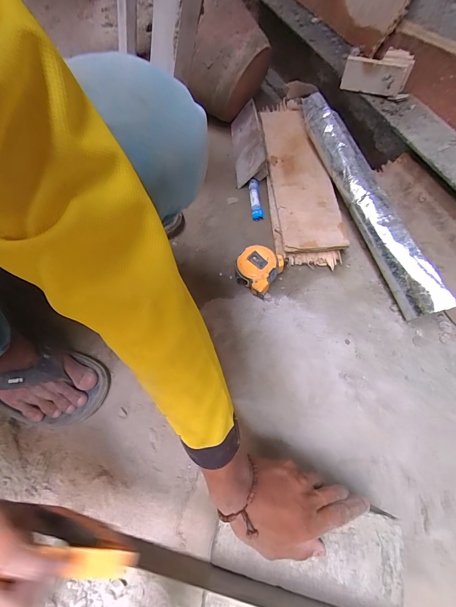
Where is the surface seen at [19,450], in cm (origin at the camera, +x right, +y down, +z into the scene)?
(-29.9, 21.1, 41.8)

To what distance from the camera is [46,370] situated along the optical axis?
428mm

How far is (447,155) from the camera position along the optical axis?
467 millimetres

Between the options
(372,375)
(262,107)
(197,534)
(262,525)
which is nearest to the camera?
(262,525)

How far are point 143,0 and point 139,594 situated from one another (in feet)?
4.783

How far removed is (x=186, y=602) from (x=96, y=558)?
0.200 m

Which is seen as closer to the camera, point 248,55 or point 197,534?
point 197,534

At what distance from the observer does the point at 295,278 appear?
1.785 ft

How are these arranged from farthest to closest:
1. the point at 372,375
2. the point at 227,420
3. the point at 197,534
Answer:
the point at 372,375 → the point at 197,534 → the point at 227,420

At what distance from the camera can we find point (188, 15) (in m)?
0.359

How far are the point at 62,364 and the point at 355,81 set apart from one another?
0.686m

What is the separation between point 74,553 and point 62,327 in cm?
32.1

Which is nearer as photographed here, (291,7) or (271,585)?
(271,585)

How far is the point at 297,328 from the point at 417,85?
0.472m

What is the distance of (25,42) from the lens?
0.117 metres

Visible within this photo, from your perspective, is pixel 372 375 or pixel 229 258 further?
pixel 229 258

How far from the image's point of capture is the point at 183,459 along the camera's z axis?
1.393ft

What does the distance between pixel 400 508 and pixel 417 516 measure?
0.023 meters

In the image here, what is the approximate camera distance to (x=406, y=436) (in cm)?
44.3

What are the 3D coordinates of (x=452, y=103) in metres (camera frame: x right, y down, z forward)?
(0.379, -0.338, 0.491)

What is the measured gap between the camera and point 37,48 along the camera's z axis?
0.394 feet

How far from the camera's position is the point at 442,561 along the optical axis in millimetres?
386

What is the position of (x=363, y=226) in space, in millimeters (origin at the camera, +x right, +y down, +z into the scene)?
(249, -142, 534)
